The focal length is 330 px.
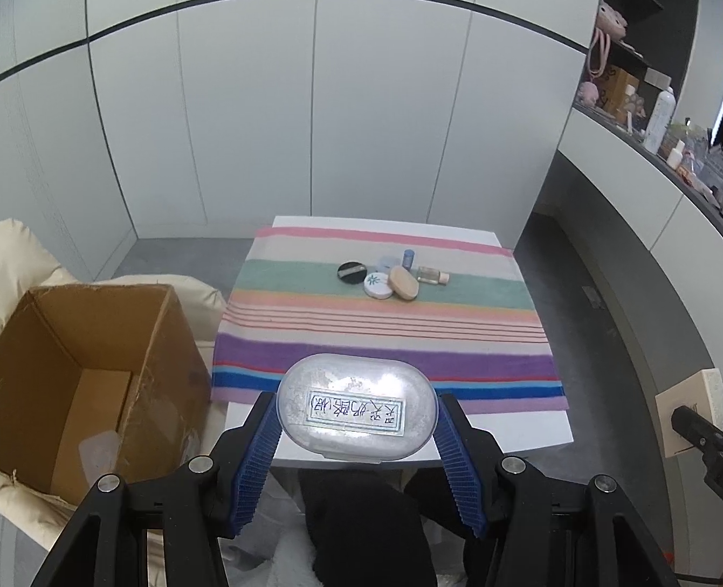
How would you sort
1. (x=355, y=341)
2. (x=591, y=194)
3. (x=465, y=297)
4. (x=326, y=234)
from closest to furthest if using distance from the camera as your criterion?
(x=355, y=341) < (x=465, y=297) < (x=326, y=234) < (x=591, y=194)

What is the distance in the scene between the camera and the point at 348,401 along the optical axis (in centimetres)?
11.1

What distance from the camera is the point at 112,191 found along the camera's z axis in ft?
3.672

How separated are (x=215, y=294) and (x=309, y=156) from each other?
2.584 ft

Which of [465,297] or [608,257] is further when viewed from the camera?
[608,257]

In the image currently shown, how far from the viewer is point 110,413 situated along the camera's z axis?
1.354 feet

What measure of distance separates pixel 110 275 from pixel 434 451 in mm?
1482

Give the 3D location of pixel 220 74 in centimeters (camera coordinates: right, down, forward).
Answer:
(-46.7, -75.5, 87.5)

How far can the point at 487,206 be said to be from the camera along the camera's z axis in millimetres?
1251

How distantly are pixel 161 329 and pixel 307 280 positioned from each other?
1.082 ft

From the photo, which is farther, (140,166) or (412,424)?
(140,166)

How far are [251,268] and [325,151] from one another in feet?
2.219

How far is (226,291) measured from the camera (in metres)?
1.182

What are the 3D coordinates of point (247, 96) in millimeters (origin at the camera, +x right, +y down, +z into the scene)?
(-381, -683, 945)

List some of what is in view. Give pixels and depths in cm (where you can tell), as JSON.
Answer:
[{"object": "table", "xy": [292, 452]}, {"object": "oval case", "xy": [357, 408], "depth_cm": 11.0}]

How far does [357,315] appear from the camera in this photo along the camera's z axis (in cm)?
57.0

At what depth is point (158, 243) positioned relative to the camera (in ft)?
4.452

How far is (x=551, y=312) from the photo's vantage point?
126.5 cm
